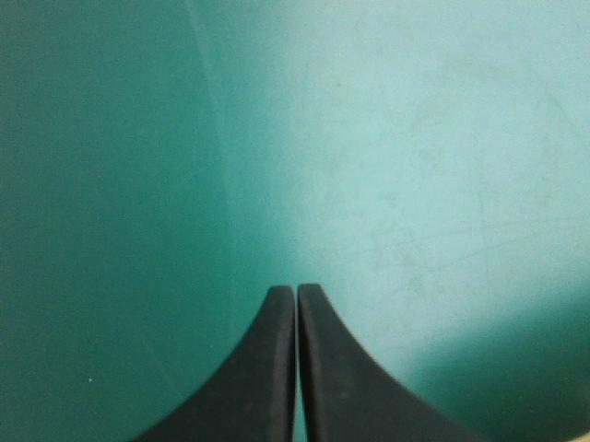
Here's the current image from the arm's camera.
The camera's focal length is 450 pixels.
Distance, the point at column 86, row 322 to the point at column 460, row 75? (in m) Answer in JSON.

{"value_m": 0.276}

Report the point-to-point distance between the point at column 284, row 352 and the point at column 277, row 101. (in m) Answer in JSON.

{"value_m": 0.222}

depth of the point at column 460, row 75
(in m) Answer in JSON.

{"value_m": 0.294}

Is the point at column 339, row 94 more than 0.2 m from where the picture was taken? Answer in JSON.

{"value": true}

